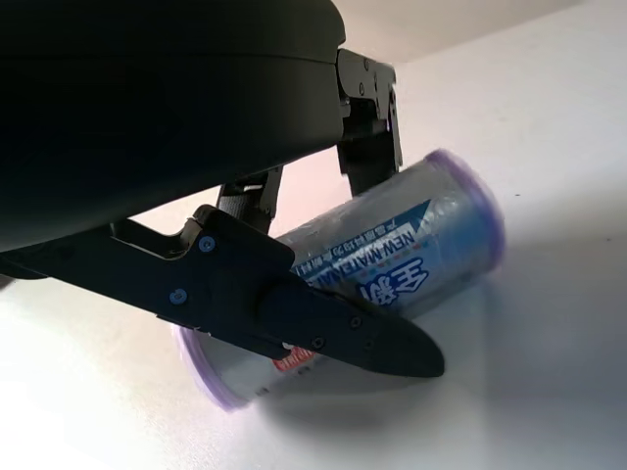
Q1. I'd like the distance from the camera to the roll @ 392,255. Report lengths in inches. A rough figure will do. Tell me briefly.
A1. 5 in from the camera.

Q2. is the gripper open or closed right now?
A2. The gripper is open, with its fingers spread around the roll.

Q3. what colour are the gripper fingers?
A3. Black

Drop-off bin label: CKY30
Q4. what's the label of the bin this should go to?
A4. It should go to the bin labelled CKY30.

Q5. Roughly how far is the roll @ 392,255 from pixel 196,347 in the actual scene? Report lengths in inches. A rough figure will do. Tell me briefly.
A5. ~3 in

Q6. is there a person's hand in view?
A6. No, none visible

